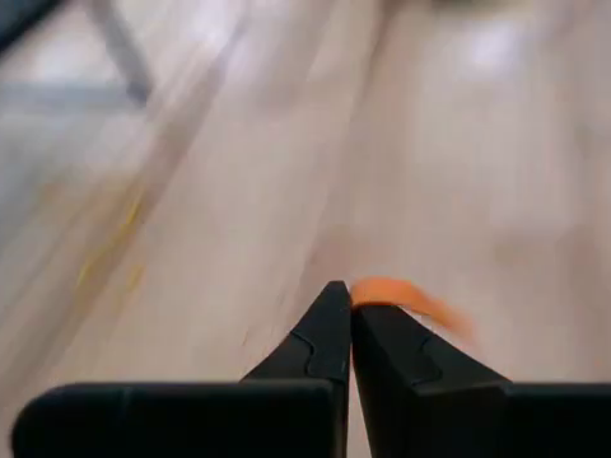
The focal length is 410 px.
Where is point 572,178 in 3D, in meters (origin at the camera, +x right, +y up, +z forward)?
(0.153, 0.029, 0.232)

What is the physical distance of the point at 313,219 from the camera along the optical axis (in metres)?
0.242

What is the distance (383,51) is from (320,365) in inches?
12.99

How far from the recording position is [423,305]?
0.198 meters

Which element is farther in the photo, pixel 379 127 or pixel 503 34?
pixel 503 34

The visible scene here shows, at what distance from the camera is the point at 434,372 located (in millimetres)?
61

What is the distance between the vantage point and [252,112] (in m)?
0.316

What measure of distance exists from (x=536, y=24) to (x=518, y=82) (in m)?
0.083

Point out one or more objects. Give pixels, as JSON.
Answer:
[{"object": "orange rubber band", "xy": [397, 295]}]

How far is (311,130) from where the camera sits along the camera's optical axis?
292mm

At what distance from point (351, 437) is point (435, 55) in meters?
0.287

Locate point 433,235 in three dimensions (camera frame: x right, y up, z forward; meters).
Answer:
(0.069, -0.004, 0.222)

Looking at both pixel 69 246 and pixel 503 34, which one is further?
pixel 503 34

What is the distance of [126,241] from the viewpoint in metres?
0.254

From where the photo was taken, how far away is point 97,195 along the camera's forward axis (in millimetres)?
285

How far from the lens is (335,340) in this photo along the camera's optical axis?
7.2 centimetres

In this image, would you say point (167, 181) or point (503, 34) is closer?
point (167, 181)

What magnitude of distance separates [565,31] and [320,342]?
0.368 metres
